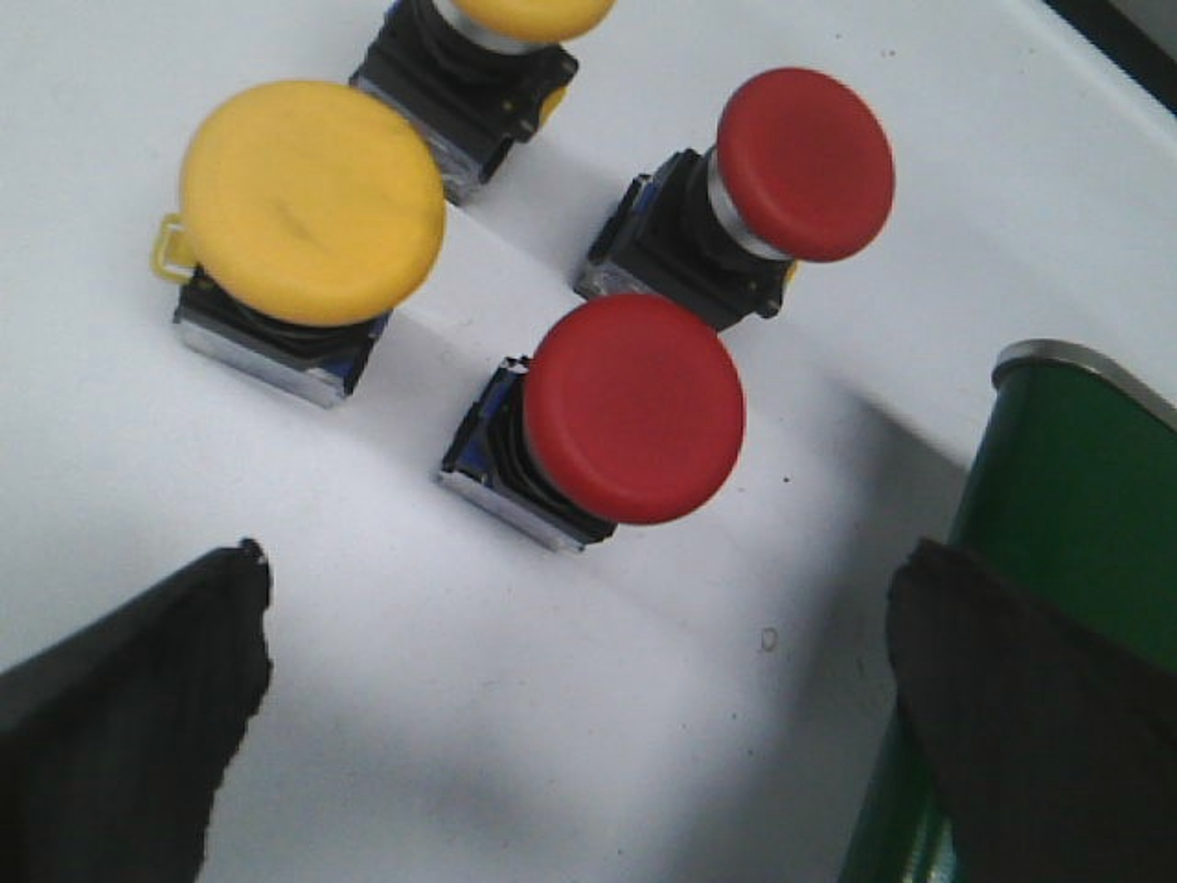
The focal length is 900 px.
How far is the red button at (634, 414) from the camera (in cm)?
15.0
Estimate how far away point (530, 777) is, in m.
0.20
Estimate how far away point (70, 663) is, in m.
0.07
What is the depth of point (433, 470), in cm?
20.7
